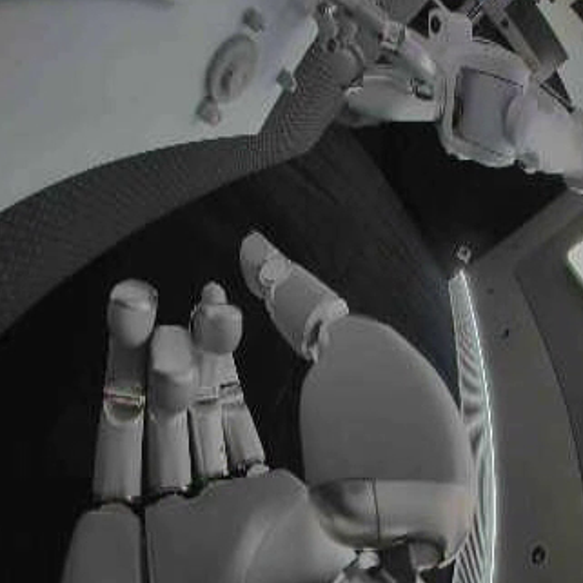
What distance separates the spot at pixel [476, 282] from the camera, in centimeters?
266.2
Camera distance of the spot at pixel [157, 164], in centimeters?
22.3
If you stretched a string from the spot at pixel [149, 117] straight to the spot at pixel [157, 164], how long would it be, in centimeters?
6.1
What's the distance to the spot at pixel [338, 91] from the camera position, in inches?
21.4
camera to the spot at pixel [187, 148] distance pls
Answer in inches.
9.9
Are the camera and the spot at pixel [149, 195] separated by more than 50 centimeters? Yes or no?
No.
